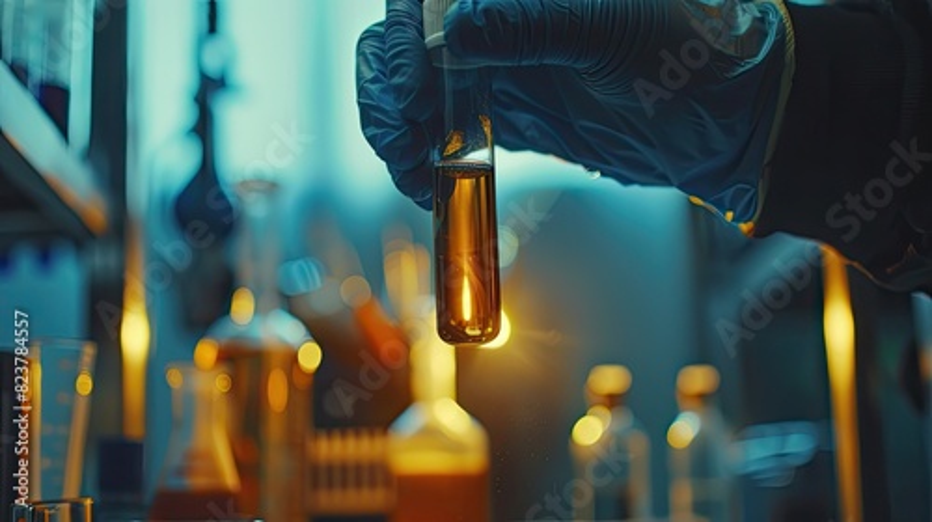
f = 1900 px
Query: Which of the two, the spot at pixel (289, 286) or the spot at pixel (739, 4), is further from the camera?
A. the spot at pixel (739, 4)
B. the spot at pixel (289, 286)
Result: B. the spot at pixel (289, 286)
Query: The spot at pixel (289, 286) from the glass bottle neck at pixel (433, 371), distance?
A. 0.42 m
B. 0.24 m
Result: B. 0.24 m
Query: What's the camera depth reading for the glass bottle neck at pixel (433, 371)?
A. 0.60 m
B. 1.44 m
C. 0.93 m
Result: B. 1.44 m
Query: Is the spot at pixel (328, 383) less than 1 m from the camera?
A. Yes
B. No
Result: B. No
Query: Length of the straight line joining the spot at pixel (328, 383) and the spot at pixel (739, 4)?
A. 0.33 m
B. 0.60 m
Result: B. 0.60 m
Query: If I'm looking through this camera, how far away is the spot at pixel (133, 207)?
A. 4.56 m
B. 2.72 m
C. 0.97 m
D. 1.62 m
Result: D. 1.62 m
